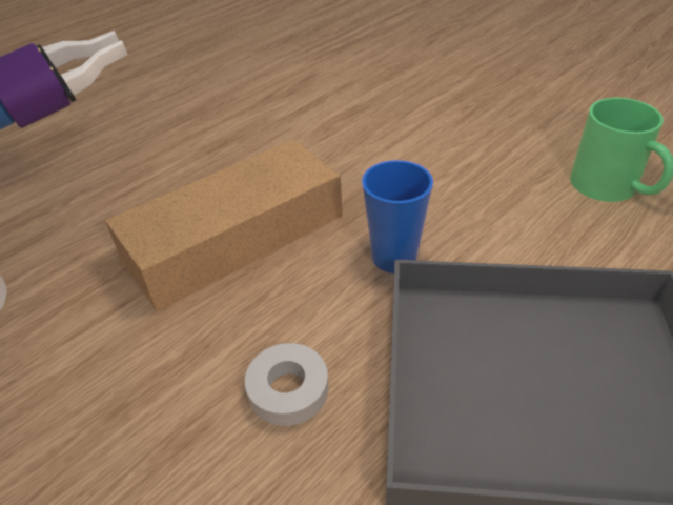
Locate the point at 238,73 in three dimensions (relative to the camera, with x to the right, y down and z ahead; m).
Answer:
(-0.156, -0.285, 0.931)

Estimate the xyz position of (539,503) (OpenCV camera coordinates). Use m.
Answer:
(0.137, 0.168, 0.392)

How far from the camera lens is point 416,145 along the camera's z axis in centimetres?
76.3

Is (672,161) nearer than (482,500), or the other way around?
(482,500)

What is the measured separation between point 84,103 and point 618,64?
2.679 ft

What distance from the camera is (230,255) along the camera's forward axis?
59.0 centimetres

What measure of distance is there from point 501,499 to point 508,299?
8.45 inches

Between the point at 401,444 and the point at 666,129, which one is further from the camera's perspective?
the point at 666,129

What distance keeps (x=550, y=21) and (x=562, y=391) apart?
30.39 inches

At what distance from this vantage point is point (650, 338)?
0.523 metres

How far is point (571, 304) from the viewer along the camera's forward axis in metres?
0.554

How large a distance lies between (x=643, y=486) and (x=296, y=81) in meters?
0.705

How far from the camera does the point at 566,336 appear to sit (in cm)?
52.8

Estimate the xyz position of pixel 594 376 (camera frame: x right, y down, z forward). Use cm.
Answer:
(21.9, 10.5, 49.7)

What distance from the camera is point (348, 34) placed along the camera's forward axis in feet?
3.348

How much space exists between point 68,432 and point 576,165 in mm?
589

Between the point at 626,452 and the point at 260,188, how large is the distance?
16.07 inches

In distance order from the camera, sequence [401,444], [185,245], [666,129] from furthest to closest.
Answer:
[666,129]
[185,245]
[401,444]

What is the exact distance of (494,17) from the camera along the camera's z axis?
3.437 ft

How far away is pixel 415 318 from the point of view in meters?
0.550

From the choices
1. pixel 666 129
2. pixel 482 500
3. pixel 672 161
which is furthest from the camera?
pixel 666 129

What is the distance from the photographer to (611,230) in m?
0.631

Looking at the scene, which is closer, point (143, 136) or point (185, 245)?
point (185, 245)
